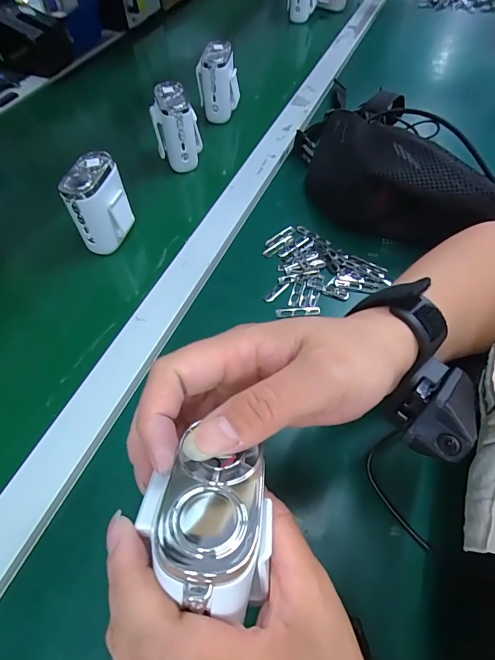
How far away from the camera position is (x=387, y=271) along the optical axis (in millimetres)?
399

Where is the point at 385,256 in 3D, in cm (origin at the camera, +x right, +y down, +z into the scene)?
(15.0, -8.0, 41.4)

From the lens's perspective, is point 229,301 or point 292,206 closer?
point 229,301

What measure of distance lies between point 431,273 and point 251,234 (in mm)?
222

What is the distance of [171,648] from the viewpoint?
118 millimetres

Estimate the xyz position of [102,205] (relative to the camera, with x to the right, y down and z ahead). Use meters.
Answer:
(-0.144, -0.124, 0.380)

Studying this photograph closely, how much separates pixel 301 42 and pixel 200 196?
540 millimetres

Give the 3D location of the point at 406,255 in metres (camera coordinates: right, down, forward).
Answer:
(0.173, -0.081, 0.413)

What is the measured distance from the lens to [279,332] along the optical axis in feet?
0.55

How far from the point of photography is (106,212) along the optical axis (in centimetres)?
38.9

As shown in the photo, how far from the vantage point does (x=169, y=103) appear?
0.45 metres

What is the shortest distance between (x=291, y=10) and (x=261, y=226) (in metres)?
0.64

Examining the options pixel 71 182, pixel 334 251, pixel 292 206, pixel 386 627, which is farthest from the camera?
pixel 292 206

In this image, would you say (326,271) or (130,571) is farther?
(326,271)

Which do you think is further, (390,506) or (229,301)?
(229,301)

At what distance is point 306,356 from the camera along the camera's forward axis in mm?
156

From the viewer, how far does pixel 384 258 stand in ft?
1.35

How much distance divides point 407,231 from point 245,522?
362 millimetres

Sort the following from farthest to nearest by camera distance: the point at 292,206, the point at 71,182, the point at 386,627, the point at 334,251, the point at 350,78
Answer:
the point at 350,78 → the point at 292,206 → the point at 334,251 → the point at 71,182 → the point at 386,627

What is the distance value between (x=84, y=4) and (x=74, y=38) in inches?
2.36

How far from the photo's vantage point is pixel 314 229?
0.44 meters

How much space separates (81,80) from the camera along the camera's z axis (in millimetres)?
709

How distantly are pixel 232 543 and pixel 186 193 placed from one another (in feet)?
1.62
